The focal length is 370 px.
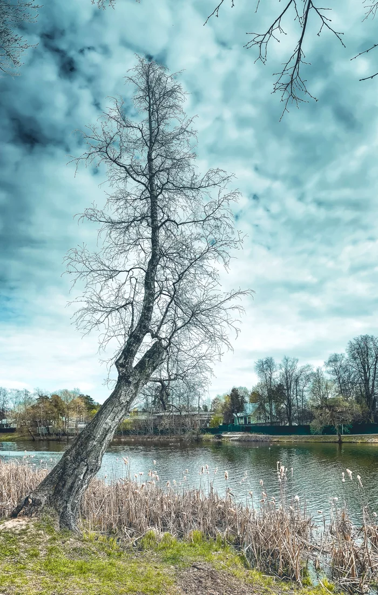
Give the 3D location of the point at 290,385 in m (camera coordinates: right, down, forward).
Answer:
(18.16, 15.65, 66.31)

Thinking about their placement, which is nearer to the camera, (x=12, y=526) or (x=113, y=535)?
(x=12, y=526)

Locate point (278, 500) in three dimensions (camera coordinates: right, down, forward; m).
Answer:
(3.13, 7.03, 12.93)

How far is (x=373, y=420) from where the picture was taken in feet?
169

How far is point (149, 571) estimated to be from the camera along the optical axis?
213 inches

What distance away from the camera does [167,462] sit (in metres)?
27.2

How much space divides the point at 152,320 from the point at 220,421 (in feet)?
215

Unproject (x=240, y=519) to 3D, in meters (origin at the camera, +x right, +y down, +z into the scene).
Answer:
(1.09, 4.74, 7.95)

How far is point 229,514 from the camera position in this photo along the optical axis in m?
8.44

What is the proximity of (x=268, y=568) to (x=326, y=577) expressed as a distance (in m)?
0.95

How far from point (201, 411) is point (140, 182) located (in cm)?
7060

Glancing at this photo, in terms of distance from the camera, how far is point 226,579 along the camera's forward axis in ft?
18.2

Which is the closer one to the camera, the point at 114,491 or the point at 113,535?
the point at 113,535

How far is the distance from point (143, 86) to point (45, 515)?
9.55 metres

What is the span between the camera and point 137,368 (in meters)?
7.64

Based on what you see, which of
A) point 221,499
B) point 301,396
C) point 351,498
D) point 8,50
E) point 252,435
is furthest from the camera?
point 301,396

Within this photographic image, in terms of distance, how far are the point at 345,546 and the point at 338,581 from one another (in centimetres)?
55

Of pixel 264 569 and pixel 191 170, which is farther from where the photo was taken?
pixel 191 170

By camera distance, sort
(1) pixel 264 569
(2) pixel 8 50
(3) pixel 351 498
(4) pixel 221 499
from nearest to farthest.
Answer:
1. (2) pixel 8 50
2. (1) pixel 264 569
3. (4) pixel 221 499
4. (3) pixel 351 498

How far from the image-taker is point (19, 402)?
77.6m

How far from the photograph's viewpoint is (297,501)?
769 cm

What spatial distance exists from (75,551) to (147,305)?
451cm

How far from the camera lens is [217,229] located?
8.51 meters
